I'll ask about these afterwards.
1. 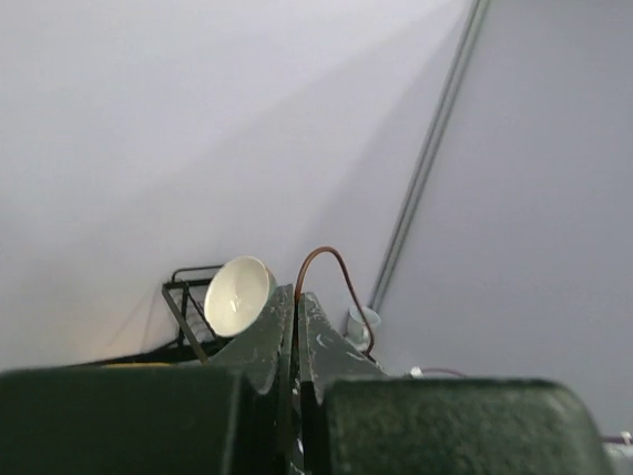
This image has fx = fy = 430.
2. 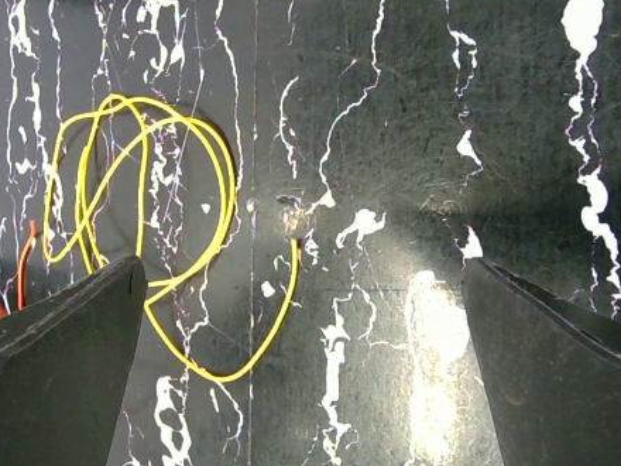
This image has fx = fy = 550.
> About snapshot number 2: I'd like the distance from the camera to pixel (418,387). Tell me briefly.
Pixel (418,387) lies at roughly 19.9 cm from the camera.
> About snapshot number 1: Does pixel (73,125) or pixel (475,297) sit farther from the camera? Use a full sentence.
From the camera's viewpoint, the farther of pixel (73,125) and pixel (475,297) is pixel (475,297).
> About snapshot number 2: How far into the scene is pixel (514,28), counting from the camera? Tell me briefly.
Pixel (514,28) has a depth from the camera of 16.7 cm.
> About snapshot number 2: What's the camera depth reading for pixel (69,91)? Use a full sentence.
The estimated depth of pixel (69,91) from the camera is 30.5 cm.
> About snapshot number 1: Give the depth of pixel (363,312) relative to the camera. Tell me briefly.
Judging by eye, pixel (363,312) is 114.0 cm from the camera.
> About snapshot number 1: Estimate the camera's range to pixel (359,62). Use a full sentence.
Seen from the camera, pixel (359,62) lies at a depth of 84.1 cm.
